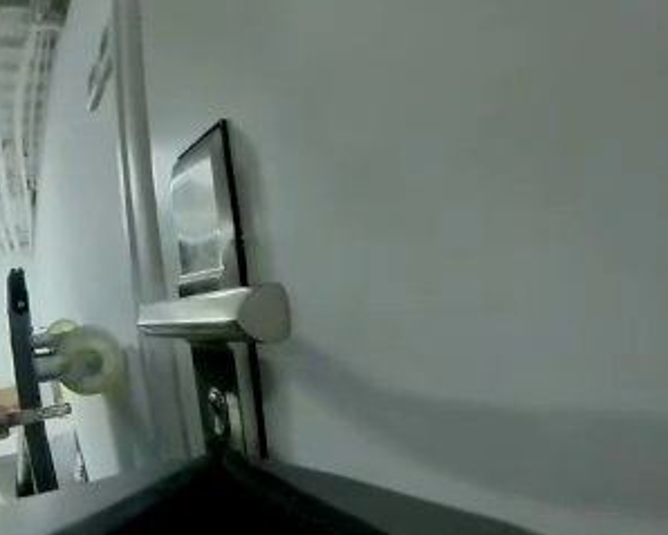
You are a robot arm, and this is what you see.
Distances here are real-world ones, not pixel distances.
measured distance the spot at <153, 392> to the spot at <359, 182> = 35 cm
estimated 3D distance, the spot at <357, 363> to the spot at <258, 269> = 8 cm
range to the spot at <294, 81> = 17 cm
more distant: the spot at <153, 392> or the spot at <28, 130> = the spot at <28, 130>
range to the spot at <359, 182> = 15 cm
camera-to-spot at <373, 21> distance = 14 cm
